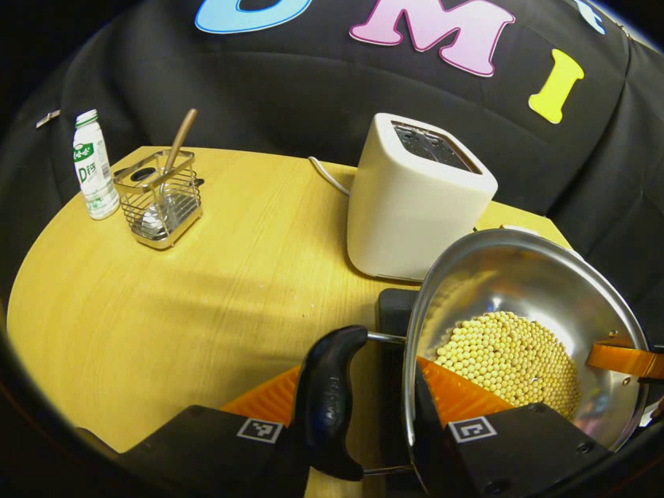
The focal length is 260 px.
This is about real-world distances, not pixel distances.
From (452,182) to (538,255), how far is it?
11.2 centimetres

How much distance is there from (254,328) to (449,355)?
0.590 feet

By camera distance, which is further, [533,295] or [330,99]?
[330,99]

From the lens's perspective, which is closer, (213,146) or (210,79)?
(210,79)

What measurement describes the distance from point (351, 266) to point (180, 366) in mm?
239

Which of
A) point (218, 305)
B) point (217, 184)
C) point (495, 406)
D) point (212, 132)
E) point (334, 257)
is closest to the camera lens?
point (495, 406)

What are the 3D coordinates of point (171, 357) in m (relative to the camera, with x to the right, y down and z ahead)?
(-0.161, 0.116, 0.190)

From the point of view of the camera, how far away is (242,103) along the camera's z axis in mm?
504

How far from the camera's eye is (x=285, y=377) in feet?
0.34

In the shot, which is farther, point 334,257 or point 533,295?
point 334,257

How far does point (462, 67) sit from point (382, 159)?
1.644 feet

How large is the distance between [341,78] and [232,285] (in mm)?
532

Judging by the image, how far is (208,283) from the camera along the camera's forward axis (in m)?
0.26

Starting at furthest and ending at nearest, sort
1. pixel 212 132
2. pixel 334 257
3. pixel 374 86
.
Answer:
pixel 212 132, pixel 374 86, pixel 334 257

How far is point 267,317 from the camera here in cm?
24.9

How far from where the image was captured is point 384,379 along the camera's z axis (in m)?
0.20

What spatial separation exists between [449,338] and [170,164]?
1.255ft

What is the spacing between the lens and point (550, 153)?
52.0 cm

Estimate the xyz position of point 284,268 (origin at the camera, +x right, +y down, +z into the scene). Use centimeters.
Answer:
(-5.7, 2.6, 30.1)

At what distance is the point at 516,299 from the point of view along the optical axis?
19.9 cm

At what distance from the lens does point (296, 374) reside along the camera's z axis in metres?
0.11

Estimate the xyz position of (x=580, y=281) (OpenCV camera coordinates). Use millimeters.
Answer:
(245, 39, 164)

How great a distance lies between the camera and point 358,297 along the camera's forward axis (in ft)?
0.93
